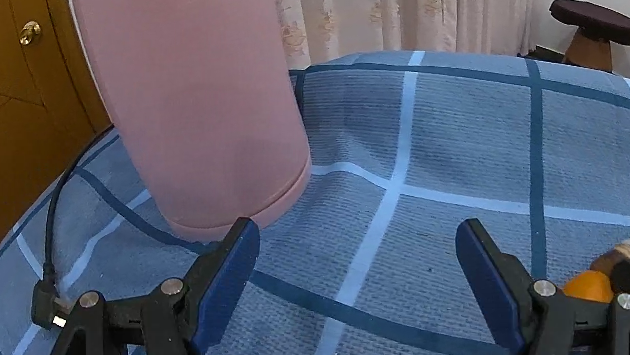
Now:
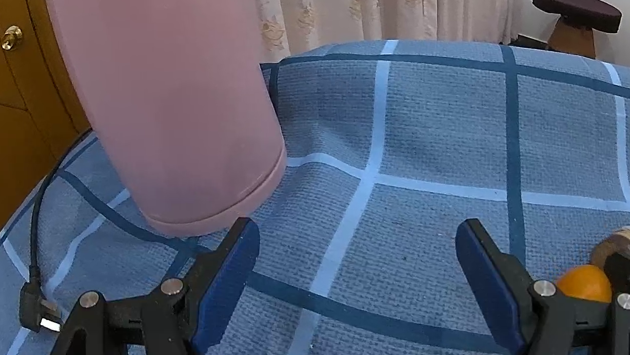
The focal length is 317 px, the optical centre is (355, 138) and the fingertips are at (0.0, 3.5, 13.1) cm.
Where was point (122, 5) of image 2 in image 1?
[151, 4]
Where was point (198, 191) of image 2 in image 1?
[223, 196]
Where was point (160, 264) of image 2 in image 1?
[180, 268]
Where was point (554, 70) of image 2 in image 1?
[578, 85]
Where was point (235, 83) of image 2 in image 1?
[265, 88]
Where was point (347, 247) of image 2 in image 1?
[373, 258]
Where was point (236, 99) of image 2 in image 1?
[265, 104]
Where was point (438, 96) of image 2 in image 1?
[465, 109]
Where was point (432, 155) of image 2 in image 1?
[458, 167]
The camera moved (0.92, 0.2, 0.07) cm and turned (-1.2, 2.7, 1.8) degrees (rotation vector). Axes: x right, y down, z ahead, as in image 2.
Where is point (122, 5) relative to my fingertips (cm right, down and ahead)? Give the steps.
Match in image 1: (151, 4)
Lens distortion: too large to triangulate
Depth: about 11.3 cm
Right of the camera: about -11.3 cm
Down from the camera: about -6.5 cm
Offset = (right, down, depth) - fingertips = (-11.3, -6.5, 11.3) - (0.0, 3.5, 13.1) = (-11.3, -10.0, -1.8) cm
Would closing now pinch that exact spot? no
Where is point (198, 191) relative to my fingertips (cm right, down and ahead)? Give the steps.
Match in image 1: (223, 196)
Lens distortion: too large to triangulate
Depth: about 18.1 cm
Right of the camera: about -9.9 cm
Down from the camera: about 3.3 cm
Offset = (right, down, depth) - fingertips = (-9.9, 3.3, 18.1) - (0.0, 3.5, 13.1) = (-9.9, -0.2, 5.0) cm
Would closing now pinch that exact spot? no
